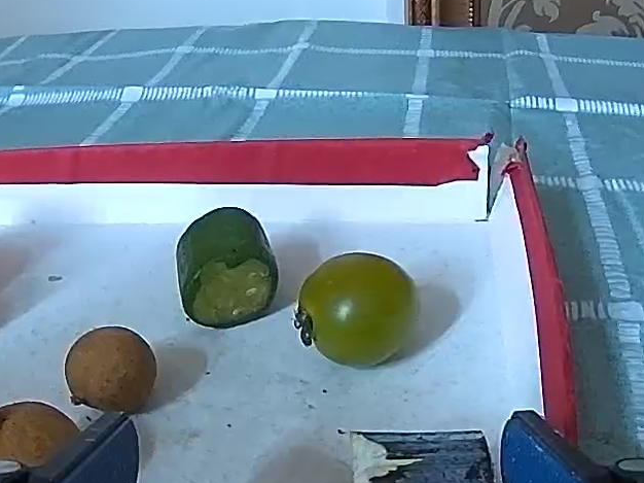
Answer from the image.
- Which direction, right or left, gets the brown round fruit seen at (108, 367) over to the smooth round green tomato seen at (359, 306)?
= right
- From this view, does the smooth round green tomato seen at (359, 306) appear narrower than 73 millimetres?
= yep
